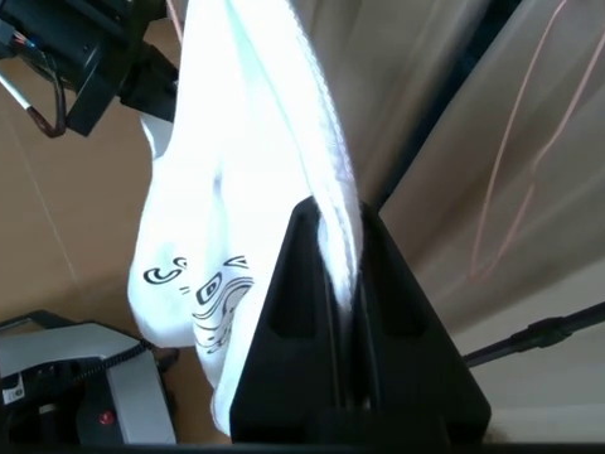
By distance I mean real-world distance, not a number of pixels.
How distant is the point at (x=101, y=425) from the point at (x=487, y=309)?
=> The real-world distance between the point at (x=487, y=309) and the point at (x=101, y=425) is approximately 93.7 centimeters.
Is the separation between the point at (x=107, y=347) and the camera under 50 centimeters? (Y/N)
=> N
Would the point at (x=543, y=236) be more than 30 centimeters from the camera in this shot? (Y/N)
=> Y
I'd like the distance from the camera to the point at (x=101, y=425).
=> The camera's distance to the point at (x=101, y=425) comes out to 92.2 centimeters.
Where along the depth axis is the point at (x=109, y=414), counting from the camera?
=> The range from the camera to the point at (x=109, y=414) is 93.2 centimeters.
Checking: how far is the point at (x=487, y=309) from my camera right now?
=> The point at (x=487, y=309) has a depth from the camera of 95.0 centimeters.
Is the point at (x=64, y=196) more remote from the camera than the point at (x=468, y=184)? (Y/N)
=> Y
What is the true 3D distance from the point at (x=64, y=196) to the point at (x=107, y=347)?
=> The distance separating the point at (x=64, y=196) and the point at (x=107, y=347) is roughly 57.2 centimeters.
